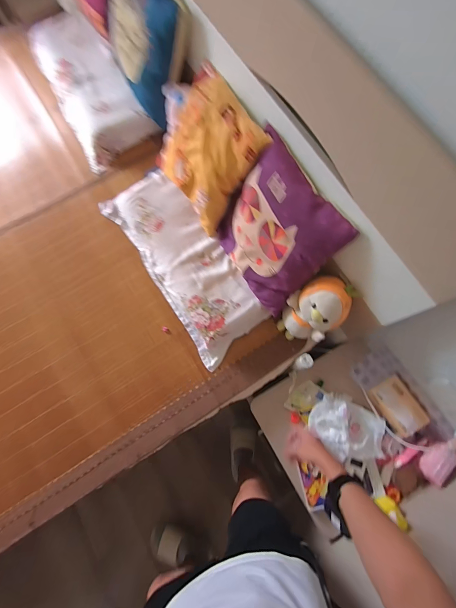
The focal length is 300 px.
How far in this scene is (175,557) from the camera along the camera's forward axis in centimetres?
110.5

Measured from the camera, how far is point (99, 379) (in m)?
0.901

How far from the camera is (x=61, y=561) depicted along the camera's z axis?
3.902ft

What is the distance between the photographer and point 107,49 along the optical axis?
1.076 m

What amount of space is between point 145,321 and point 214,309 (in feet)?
0.779

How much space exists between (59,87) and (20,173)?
0.364 metres

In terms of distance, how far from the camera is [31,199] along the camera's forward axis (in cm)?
102.6

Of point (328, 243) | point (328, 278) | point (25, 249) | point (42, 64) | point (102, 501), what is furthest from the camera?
point (102, 501)

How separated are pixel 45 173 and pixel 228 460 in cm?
137.3

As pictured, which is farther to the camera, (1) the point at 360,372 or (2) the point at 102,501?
(2) the point at 102,501

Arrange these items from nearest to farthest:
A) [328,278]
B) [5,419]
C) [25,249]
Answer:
[328,278] < [5,419] < [25,249]

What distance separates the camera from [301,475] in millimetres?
879

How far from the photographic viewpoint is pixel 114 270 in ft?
3.172

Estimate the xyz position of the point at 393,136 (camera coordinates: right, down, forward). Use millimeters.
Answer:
(303, -305, 540)

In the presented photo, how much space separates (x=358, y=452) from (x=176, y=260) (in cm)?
76.2

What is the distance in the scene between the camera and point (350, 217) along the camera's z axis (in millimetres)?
666

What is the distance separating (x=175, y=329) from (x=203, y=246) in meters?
0.271

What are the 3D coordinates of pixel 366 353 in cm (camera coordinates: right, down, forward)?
(46.1, 16.6, 98.7)

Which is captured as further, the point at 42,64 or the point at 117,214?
the point at 42,64

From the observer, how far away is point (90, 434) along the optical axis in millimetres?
863

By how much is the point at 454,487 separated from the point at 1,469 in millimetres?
1256

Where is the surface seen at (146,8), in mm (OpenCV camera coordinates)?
(-221, -803, 804)

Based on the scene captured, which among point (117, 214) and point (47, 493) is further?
point (117, 214)
